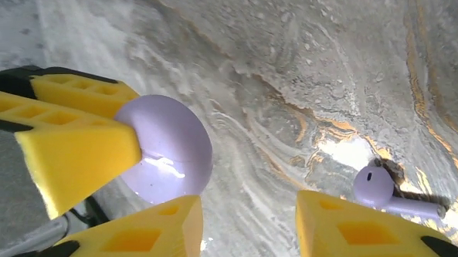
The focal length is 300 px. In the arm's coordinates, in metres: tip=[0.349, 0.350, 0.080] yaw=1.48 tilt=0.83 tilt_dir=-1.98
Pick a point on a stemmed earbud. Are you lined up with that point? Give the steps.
Stemmed earbud: at (374, 186)
Spot straight below the gripper: (347, 148)
Gap right in the picture ≈ 0.017 m
Gap up in the picture ≈ -0.009 m
Picture right, in the arm's axes = (cos(yaw), sin(yaw)) = (cos(1.48), sin(1.48)) = (0.091, 0.996)
Picture up, in the arm's axes = (-sin(yaw), cos(yaw)) = (-0.996, 0.091)
Move = gap right · picture right + gap up · picture up = 0.017 · (0.091, 0.996) + (-0.009) · (-0.996, 0.091) = (0.011, 0.016) m
Target = tip + move = (0.349, 0.350) + (0.011, 0.016) = (0.360, 0.366) m
Length of the move = √(0.011² + 0.016²) = 0.019 m
Lined up (within 0.02 m)? 0.019 < 0.02, so yes
